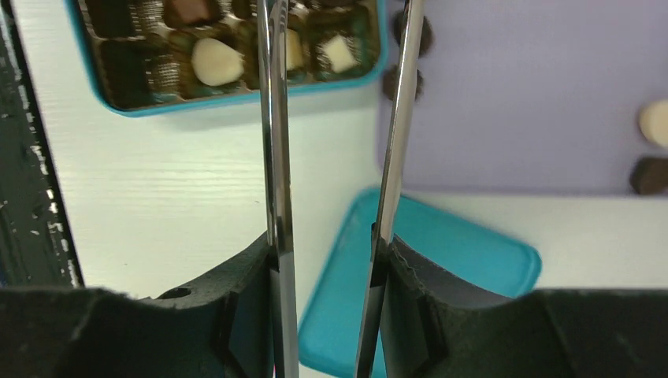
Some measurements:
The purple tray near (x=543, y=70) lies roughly 9 in from the fingertips.
